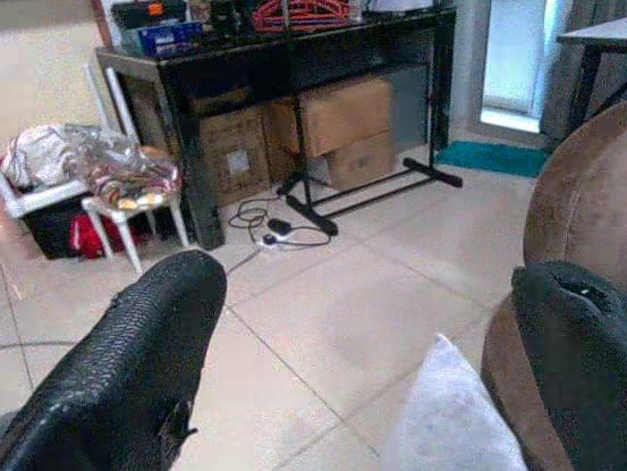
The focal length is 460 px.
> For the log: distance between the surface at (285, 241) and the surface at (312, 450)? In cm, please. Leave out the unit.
86.4
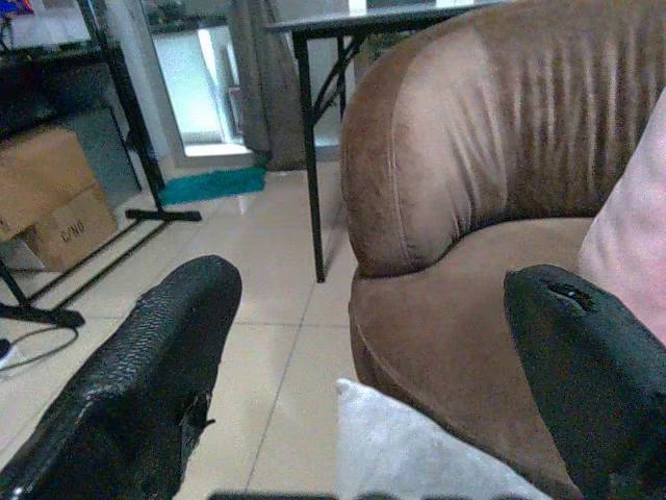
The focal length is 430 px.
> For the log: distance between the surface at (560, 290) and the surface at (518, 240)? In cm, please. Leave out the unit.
67.7
